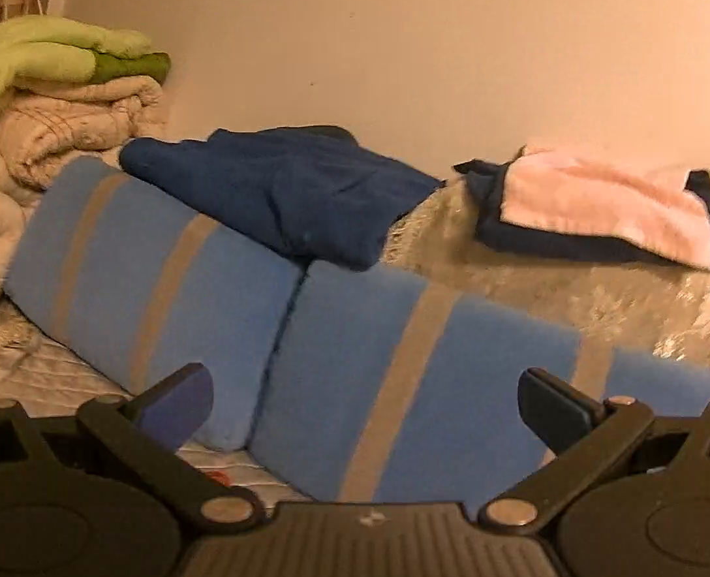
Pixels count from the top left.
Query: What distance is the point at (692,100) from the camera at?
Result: 0.622 metres
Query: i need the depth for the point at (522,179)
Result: 0.612 metres
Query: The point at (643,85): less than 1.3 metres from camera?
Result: yes
